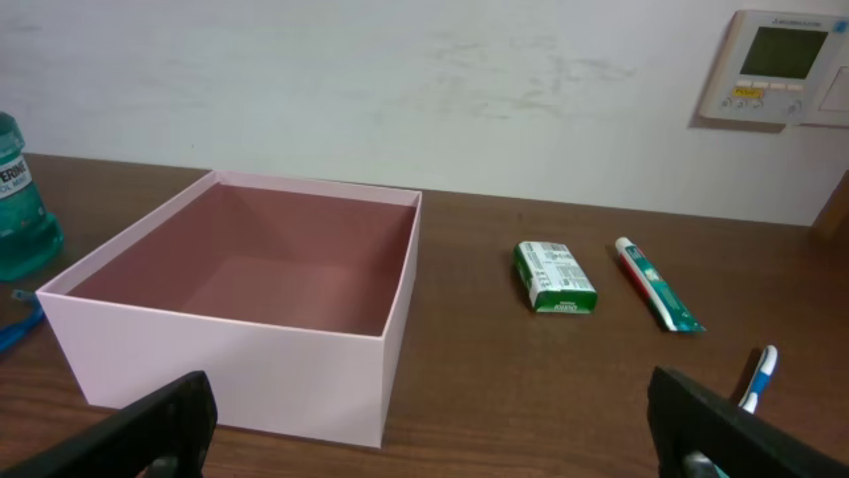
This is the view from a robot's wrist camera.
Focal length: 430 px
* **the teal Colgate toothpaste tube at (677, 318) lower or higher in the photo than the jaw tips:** higher
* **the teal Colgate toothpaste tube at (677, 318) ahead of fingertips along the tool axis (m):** 0.25
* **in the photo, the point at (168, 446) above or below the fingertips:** below
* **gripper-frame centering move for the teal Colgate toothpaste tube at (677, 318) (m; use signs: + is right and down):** (0.23, 0.16)
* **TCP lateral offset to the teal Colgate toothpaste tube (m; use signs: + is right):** 0.23
